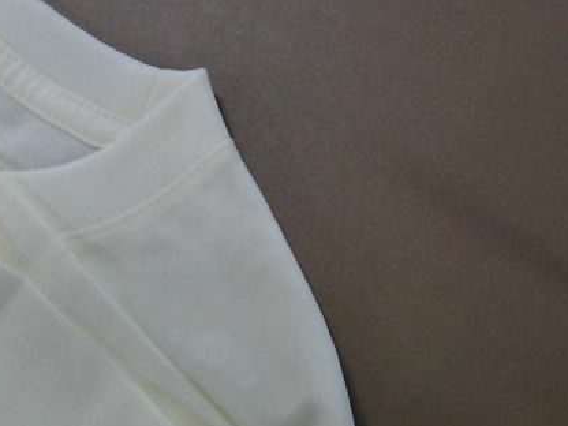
Work out how far the spot at pixel (208, 45) is from the camera's viewpoint.
=> 0.187 metres.
Length of the straight line joining the spot at pixel (208, 45) and the spot at pixel (246, 157)?
=> 0.036 metres.
Find the real distance, not the image one, between the spot at pixel (15, 410) and the spot at pixel (178, 64).
=> 0.109 metres.
How far away from the viewer does the spot at pixel (59, 403) sit?
=> 0.173 metres.
If I'm looking through this camera, how far away is the spot at pixel (178, 64)?
=> 0.187 metres.
Tell me if the spot at pixel (103, 414) is nearer to the camera than 0.1 metres.
=> No.
depth of the spot at pixel (296, 273)
=> 0.169 metres.
